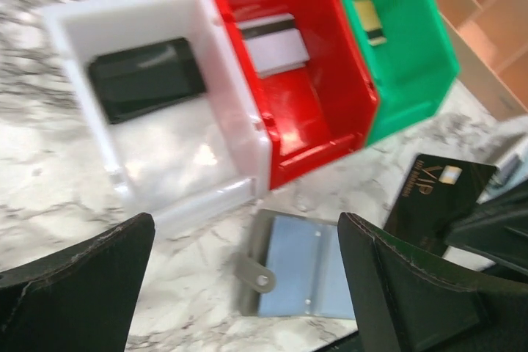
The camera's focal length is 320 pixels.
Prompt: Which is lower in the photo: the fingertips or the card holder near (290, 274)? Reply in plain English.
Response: In the photo, the card holder near (290, 274) appears lower than the fingertips.

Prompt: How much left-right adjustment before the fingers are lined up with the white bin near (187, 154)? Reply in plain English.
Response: The horizontal offset in the image from the tool tip to the white bin is 65 mm left.

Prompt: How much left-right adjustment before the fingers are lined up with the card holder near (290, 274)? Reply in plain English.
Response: The horizontal offset in the image from the tool tip to the card holder near (290, 274) is 36 mm right.

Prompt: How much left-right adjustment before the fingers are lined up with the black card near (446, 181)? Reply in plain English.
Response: The horizontal offset in the image from the tool tip to the black card near (446, 181) is 121 mm right.

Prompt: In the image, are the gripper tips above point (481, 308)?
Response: Yes.

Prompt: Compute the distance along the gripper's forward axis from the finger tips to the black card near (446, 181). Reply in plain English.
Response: The approach-axis offset between the TCP and the black card near (446, 181) is 42 mm.

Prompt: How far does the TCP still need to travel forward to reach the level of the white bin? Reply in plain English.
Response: Measured along the approach axis, the fingertips are short of the white bin by 136 mm.

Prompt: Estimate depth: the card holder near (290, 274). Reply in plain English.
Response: Looking through the camera, the card holder near (290, 274) is about 317 mm away.

